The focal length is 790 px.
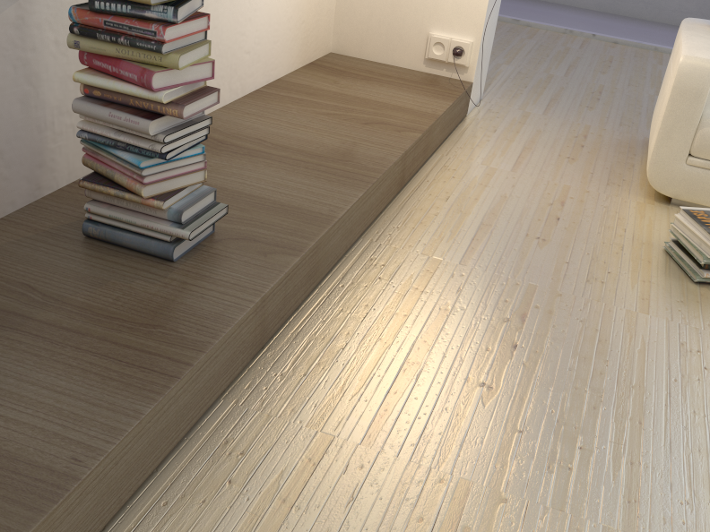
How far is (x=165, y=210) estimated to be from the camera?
1841mm

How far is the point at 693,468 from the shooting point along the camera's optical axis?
1683mm

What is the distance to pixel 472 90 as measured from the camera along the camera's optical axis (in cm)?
370

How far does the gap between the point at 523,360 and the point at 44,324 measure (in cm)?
111

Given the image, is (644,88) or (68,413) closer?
(68,413)

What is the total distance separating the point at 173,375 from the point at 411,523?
1.71 ft

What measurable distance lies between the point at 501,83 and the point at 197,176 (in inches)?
110

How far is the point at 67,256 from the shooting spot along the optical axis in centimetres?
185

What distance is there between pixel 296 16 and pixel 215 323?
2.03 m

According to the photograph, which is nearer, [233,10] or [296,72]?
[233,10]

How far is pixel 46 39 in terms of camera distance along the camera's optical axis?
196 centimetres

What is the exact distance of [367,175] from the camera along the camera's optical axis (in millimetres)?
2494

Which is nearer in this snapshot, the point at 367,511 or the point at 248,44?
the point at 367,511

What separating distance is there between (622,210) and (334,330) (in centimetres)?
144

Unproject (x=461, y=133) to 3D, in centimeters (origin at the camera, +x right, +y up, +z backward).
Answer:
(47, 59, -351)

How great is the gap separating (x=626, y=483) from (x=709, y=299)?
3.21 feet

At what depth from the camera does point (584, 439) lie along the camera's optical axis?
1.73 m

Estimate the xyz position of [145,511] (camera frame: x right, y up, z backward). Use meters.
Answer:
(-0.37, -0.44, -1.42)

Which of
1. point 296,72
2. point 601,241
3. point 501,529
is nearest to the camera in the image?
point 501,529

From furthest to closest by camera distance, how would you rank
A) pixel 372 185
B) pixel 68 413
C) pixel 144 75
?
pixel 372 185
pixel 144 75
pixel 68 413

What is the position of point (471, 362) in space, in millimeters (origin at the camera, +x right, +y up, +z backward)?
(285, -236, -1942)

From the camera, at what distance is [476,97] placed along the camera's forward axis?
3.85 m

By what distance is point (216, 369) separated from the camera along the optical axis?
1.65m
